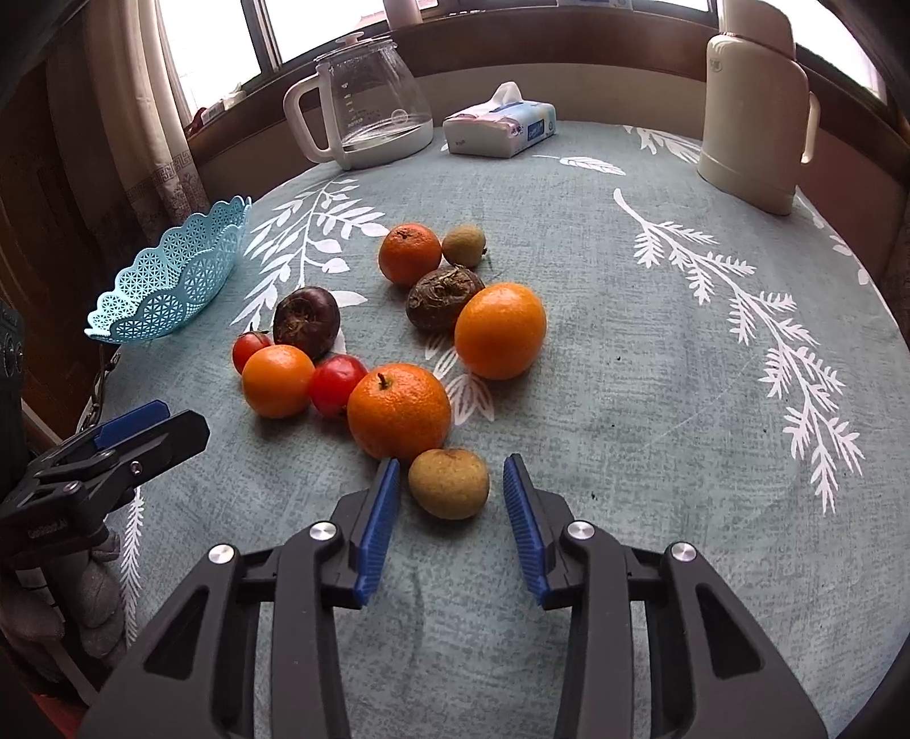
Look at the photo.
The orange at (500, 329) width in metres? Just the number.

0.036

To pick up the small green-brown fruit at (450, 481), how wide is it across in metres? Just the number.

0.026

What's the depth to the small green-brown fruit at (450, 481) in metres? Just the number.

0.108

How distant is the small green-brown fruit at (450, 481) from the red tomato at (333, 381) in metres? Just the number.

0.071

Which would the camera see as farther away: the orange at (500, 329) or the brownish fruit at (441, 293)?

brownish fruit

